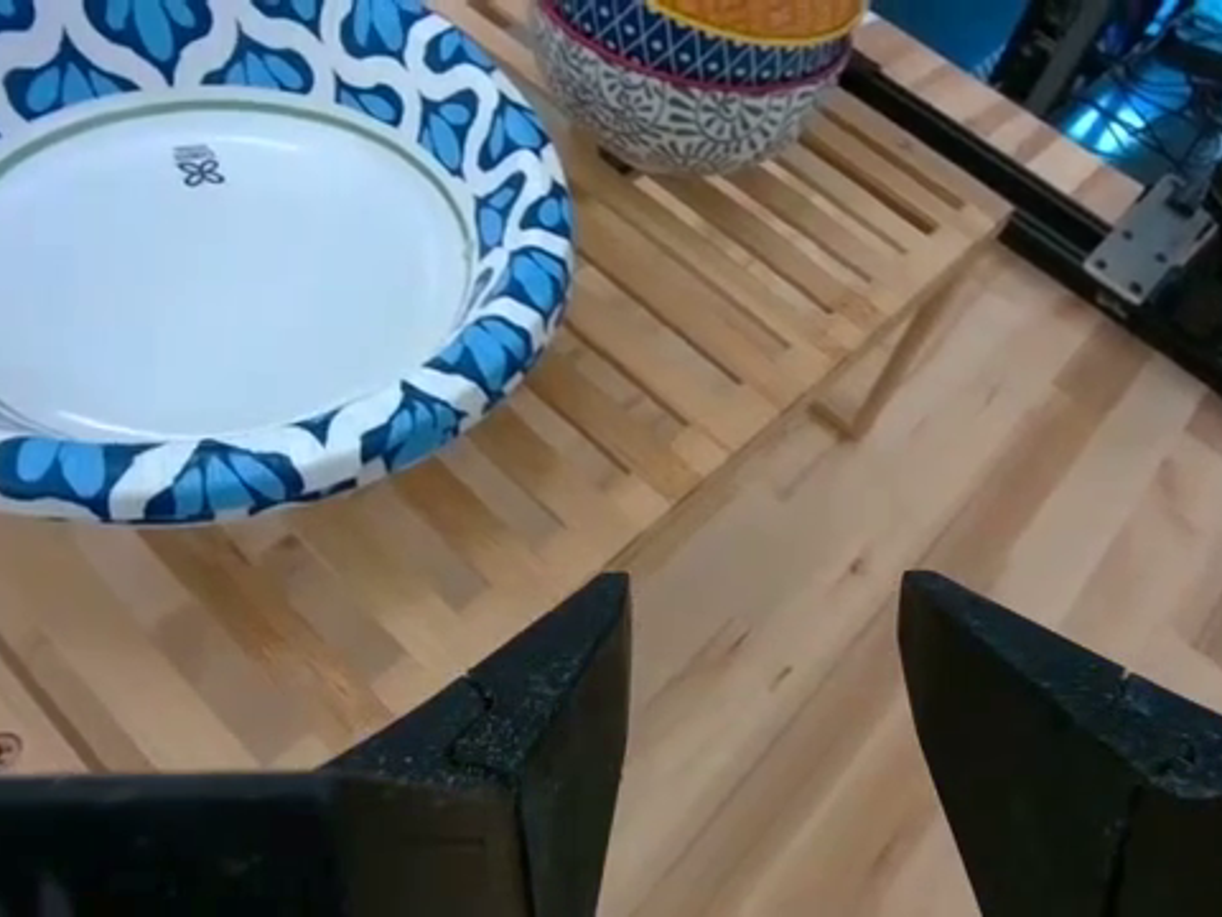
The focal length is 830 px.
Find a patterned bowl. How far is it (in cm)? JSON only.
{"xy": [698, 75], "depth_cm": 25.4}
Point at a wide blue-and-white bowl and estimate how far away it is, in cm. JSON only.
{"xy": [204, 255], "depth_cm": 23.1}
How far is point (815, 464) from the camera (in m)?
0.489
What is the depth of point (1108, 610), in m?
0.473
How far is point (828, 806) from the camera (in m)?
0.378
